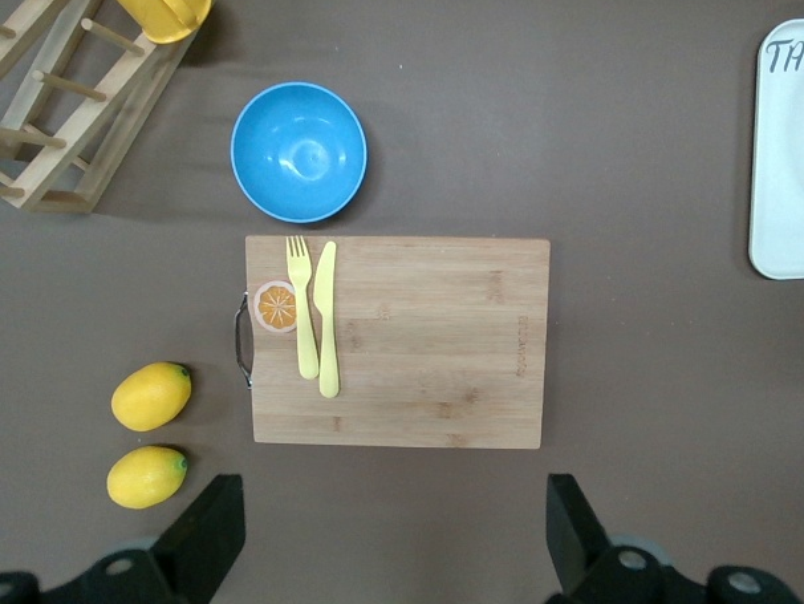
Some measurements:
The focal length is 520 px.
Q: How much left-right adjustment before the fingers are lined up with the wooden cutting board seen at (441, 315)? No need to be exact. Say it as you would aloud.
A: Two centimetres to the right.
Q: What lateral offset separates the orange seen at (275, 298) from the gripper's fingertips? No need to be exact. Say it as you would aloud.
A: Sixteen centimetres to the left.
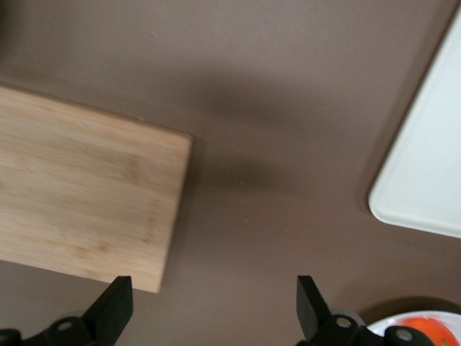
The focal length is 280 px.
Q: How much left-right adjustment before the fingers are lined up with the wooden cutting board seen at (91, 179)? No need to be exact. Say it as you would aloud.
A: Fifteen centimetres to the left.
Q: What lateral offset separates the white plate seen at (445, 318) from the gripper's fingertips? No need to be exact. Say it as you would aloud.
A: Thirty-one centimetres to the right.
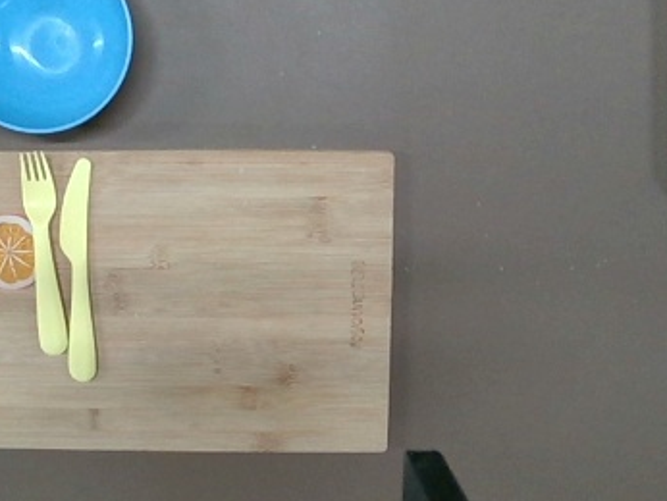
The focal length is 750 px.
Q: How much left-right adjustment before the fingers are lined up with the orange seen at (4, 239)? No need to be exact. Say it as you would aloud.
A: Sixteen centimetres to the left.
